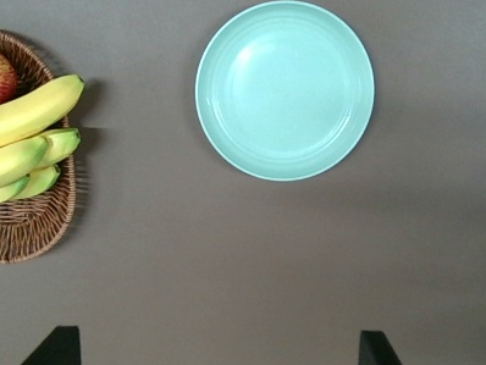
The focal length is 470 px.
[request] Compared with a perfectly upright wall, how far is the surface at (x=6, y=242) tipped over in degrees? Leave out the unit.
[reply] 57
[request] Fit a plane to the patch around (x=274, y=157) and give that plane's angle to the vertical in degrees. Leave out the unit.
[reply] 70
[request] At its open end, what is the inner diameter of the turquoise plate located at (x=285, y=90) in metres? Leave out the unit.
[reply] 0.185
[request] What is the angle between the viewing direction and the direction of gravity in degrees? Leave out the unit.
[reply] 15
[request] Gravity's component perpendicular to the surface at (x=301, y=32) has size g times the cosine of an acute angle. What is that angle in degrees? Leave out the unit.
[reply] 6
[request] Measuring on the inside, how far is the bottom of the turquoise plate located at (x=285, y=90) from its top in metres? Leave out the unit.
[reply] 0.020
